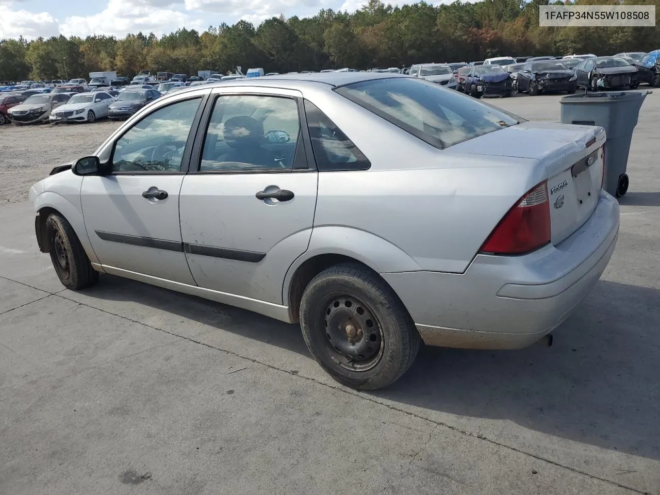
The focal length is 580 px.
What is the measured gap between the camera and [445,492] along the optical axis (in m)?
2.48

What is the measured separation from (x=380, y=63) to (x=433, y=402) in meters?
79.9

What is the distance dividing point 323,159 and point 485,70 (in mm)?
26760

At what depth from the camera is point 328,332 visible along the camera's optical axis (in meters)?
3.32

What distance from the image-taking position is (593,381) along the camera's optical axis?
319 cm

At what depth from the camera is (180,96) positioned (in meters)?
4.07

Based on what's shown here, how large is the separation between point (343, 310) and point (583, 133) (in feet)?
5.71

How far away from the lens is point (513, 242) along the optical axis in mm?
2654

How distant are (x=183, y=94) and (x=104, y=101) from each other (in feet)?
92.6

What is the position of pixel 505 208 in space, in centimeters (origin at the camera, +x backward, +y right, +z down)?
(-263, 80, -18)

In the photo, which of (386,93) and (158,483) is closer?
(158,483)

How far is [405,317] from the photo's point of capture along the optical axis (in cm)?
302

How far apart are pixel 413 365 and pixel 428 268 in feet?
3.17

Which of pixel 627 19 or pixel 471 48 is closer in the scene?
pixel 627 19

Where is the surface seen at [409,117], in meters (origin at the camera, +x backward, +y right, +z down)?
(-3.28, 0.45, -0.74)

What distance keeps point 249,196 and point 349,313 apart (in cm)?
92

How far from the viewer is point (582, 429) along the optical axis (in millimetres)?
2812

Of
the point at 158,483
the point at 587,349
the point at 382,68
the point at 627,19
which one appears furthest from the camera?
the point at 382,68

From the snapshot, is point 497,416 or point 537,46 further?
point 537,46

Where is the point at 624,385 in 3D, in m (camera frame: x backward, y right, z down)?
(-3.13, 1.60, 0.75)

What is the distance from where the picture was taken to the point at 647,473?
2488mm

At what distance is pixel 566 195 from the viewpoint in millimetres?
2963

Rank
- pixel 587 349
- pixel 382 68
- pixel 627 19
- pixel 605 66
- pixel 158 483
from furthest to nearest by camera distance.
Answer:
pixel 382 68 → pixel 627 19 → pixel 605 66 → pixel 587 349 → pixel 158 483
